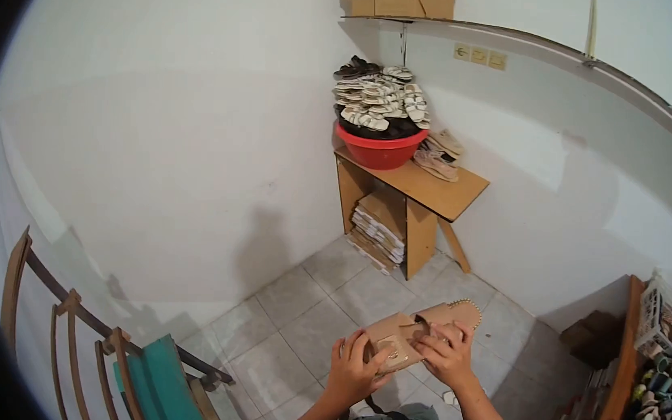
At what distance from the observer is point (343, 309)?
1440mm

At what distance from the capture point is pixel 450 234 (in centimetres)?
145.4

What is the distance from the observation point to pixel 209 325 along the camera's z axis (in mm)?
1365

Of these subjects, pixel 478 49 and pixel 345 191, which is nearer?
pixel 478 49

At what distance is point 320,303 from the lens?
1494mm

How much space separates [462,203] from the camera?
989 mm

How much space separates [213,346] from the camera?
4.084 feet

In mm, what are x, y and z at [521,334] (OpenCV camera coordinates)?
(1092, 787, 1057)

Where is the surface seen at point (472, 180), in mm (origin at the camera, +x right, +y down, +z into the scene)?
(654, -136, 1062)

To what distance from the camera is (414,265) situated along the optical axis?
1.467 m

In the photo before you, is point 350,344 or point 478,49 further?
point 478,49

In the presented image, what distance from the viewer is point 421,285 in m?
1.458

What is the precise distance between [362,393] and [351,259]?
138.6 centimetres

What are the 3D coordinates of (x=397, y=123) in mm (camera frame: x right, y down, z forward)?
(272, -385, 1042)

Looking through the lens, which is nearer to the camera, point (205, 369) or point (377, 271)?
point (205, 369)

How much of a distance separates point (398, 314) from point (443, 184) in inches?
33.69

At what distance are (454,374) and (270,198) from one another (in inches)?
48.13

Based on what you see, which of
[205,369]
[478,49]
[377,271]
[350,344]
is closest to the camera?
[350,344]

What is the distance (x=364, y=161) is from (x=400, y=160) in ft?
0.608

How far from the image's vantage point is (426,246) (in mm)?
1449

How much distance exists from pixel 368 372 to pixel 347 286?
1269 millimetres

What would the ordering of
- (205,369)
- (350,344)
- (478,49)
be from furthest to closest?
(205,369)
(478,49)
(350,344)

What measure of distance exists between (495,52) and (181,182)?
1.764 m
